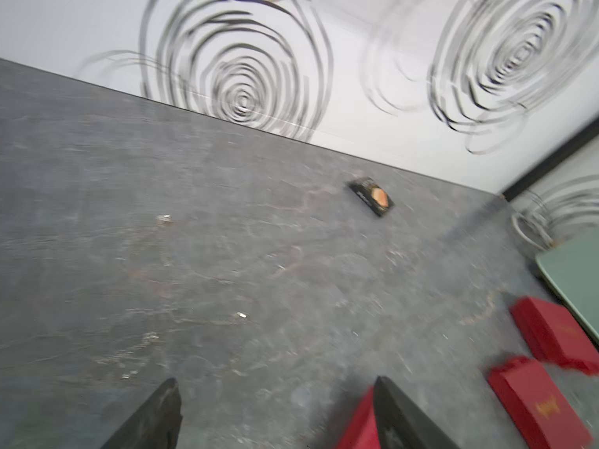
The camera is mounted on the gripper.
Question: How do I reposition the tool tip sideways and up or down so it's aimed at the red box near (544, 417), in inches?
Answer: right 11.7 inches and down 8.2 inches

